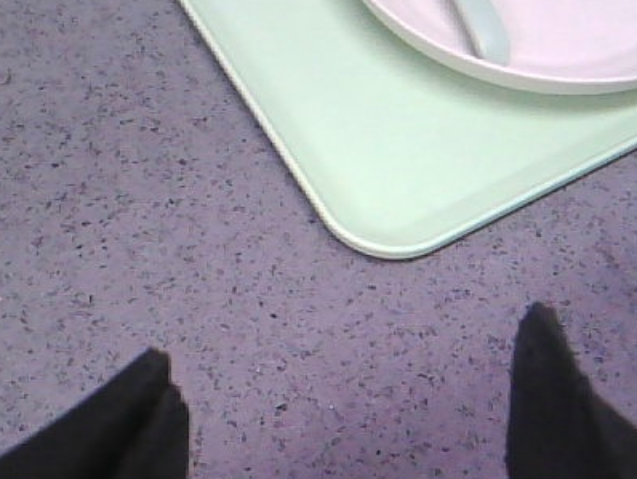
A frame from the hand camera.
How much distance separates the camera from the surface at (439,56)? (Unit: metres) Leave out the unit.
0.356
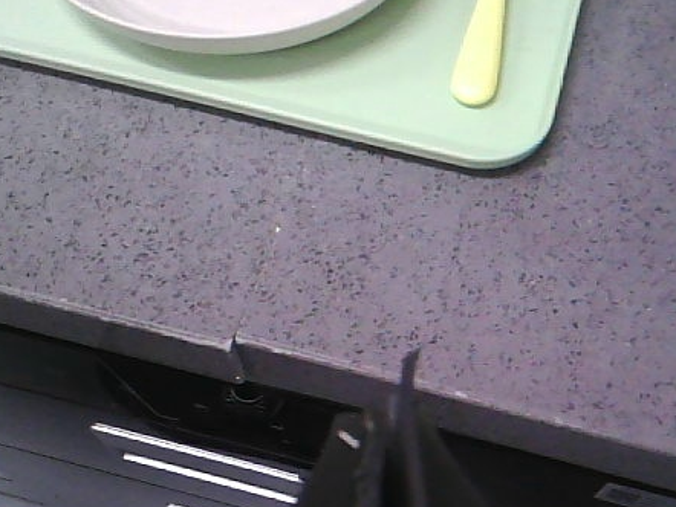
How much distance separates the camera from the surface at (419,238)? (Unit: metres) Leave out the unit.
0.336
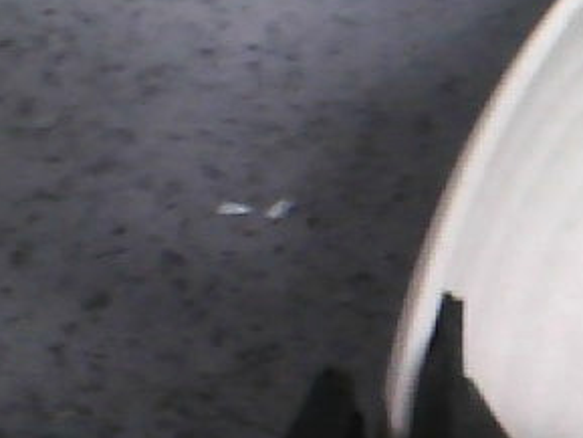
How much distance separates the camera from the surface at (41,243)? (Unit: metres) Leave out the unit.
0.173
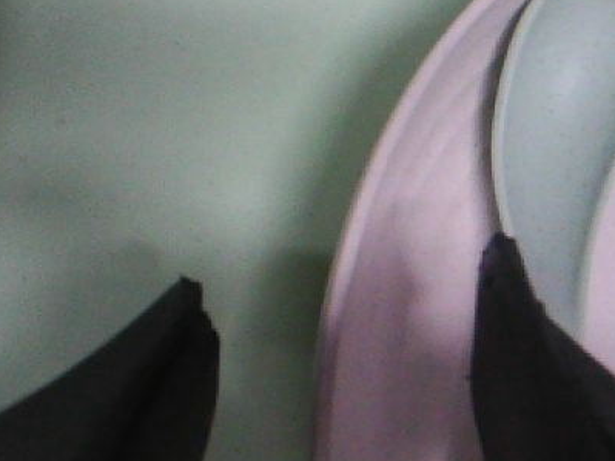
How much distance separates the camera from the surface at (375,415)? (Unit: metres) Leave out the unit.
0.149
